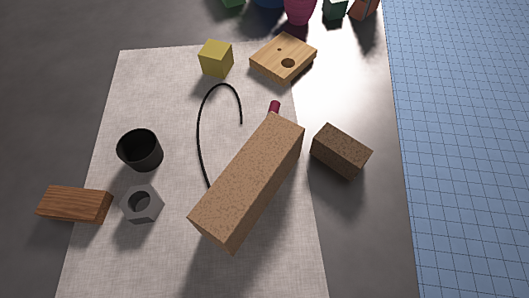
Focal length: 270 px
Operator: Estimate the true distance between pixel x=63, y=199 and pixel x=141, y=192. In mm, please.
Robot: 86
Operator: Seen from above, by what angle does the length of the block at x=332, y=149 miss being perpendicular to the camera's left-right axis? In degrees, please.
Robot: 48
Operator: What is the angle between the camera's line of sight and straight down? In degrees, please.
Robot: 30
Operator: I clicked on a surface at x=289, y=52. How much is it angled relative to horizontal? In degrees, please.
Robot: 0
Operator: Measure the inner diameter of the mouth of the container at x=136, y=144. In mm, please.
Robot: 46
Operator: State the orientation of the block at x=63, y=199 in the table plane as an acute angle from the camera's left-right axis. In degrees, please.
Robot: 7
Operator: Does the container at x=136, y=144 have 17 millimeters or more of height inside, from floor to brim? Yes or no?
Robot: Yes.
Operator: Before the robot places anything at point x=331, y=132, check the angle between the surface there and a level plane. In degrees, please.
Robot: 0
